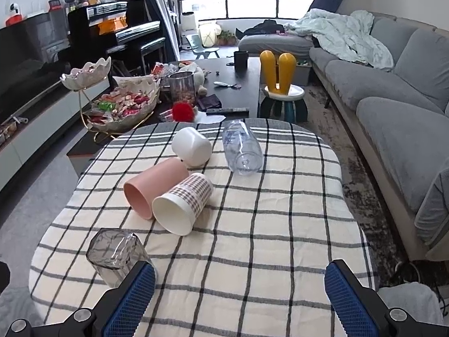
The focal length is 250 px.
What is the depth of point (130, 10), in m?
2.398
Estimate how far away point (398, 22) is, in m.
1.540
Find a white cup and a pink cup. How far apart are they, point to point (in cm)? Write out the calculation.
White cup: pixel (190, 145), depth ≈ 47.4 cm
Pink cup: pixel (155, 180), depth ≈ 39.1 cm
Difference across the image ≈ 8.3 cm
Depth difference = 47.4 − 39.1 = 8.3 cm
Distance = √(difference across the image² + depth difference²) = √(8.3² + 8.3²) = 11.7 cm
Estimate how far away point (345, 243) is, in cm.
36.1
